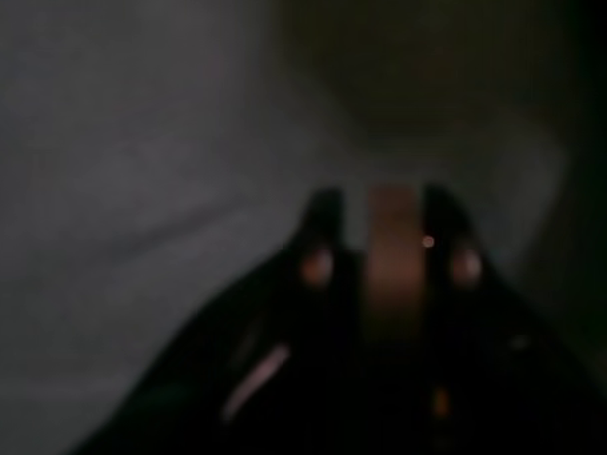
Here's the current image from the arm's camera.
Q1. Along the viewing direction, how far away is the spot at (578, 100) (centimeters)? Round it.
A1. ~12 cm

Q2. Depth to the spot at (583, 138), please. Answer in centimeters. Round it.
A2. ~12 cm

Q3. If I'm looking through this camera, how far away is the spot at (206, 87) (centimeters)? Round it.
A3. ~13 cm

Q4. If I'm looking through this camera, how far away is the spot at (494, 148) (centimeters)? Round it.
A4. ~12 cm

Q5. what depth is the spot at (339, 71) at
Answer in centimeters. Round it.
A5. ~12 cm

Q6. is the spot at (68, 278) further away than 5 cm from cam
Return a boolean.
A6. true

